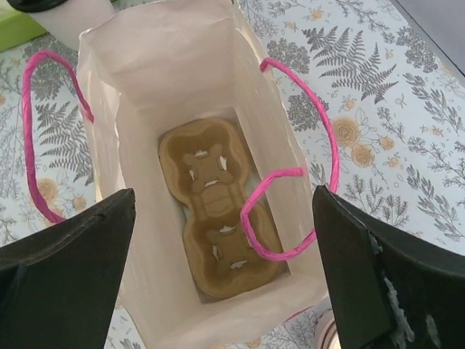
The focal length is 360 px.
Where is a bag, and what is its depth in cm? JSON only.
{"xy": [166, 65], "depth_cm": 31.3}
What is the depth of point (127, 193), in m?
0.139
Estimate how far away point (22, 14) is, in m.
0.498
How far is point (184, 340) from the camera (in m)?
0.207
